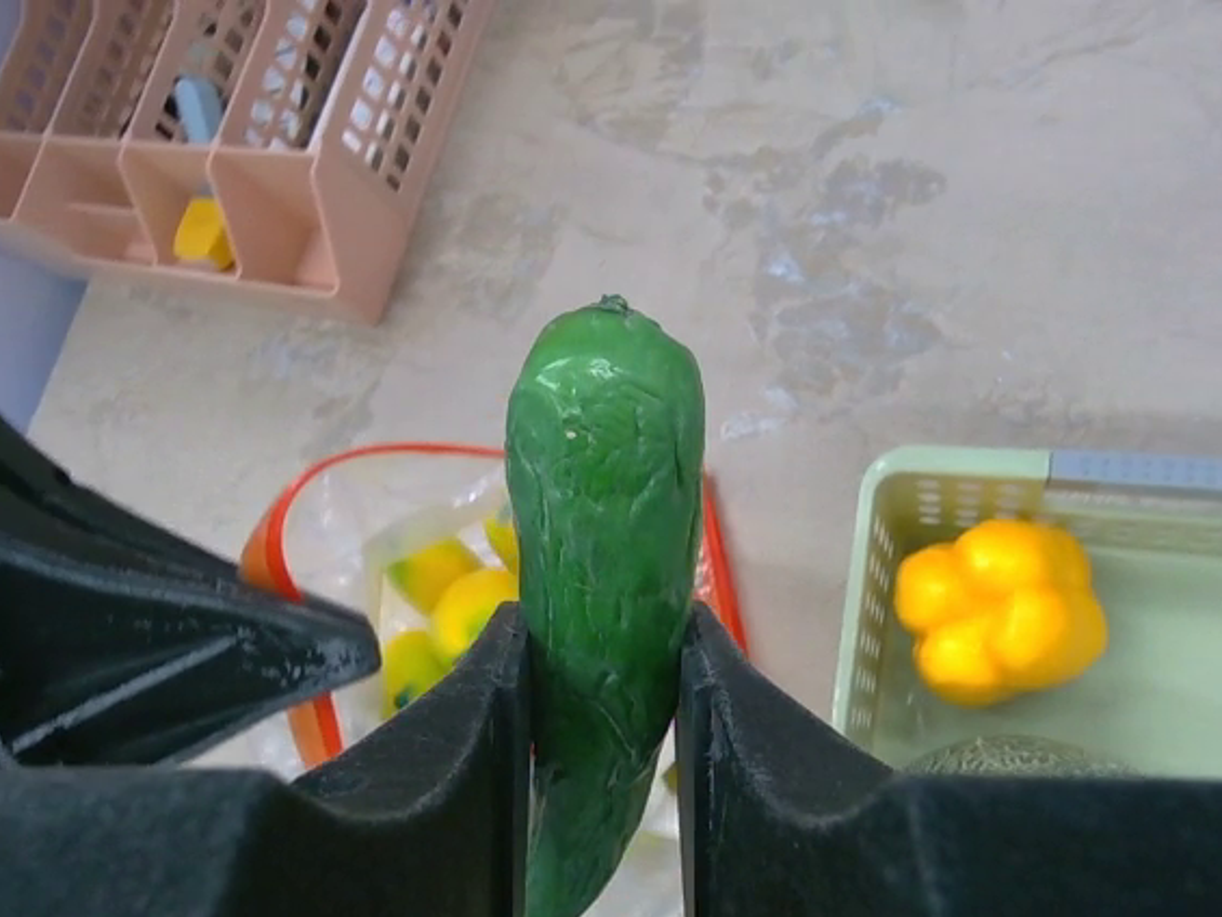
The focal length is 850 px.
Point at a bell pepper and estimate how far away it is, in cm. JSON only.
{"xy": [1000, 606], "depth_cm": 29.6}
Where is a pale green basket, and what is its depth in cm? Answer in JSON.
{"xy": [1192, 530], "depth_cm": 32.3}
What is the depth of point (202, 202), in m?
0.545
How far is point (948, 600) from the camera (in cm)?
30.6
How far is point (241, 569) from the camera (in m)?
0.203
